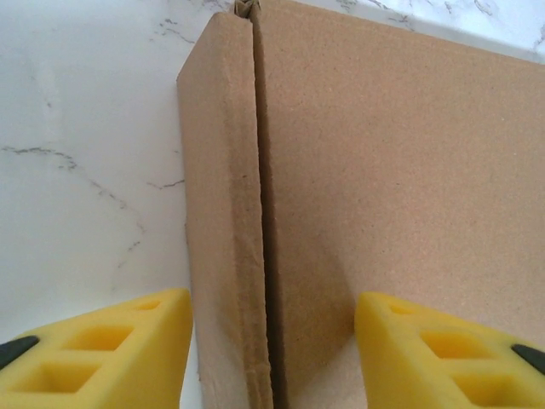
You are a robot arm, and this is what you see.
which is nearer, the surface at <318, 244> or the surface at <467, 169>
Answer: the surface at <318, 244>
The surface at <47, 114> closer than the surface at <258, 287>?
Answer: no
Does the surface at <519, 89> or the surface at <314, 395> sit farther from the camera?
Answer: the surface at <519, 89>
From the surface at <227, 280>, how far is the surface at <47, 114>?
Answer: 0.075 metres
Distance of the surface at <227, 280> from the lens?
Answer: 0.082 metres
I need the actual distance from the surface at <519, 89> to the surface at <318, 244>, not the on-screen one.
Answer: 0.109 metres
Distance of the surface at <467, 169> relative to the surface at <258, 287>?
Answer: 0.085 metres
